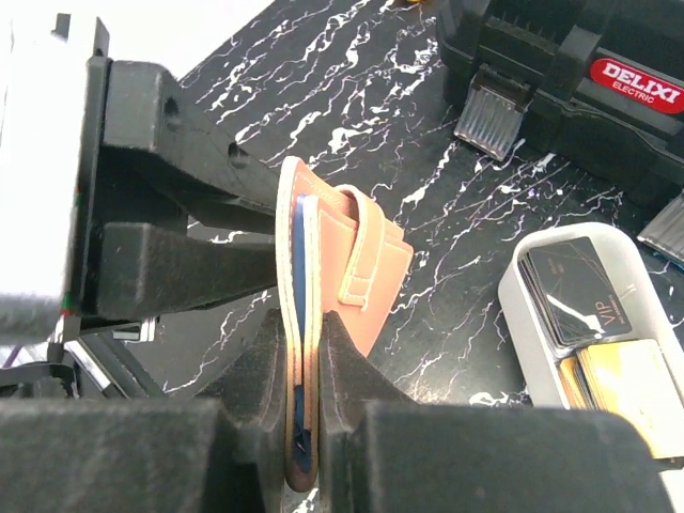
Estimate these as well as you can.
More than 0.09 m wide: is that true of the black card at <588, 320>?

no

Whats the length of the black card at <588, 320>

Around 0.089 m, longest side.

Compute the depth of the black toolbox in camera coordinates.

I'd say 0.391 m.

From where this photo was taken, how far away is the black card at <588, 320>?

0.379 m from the camera.

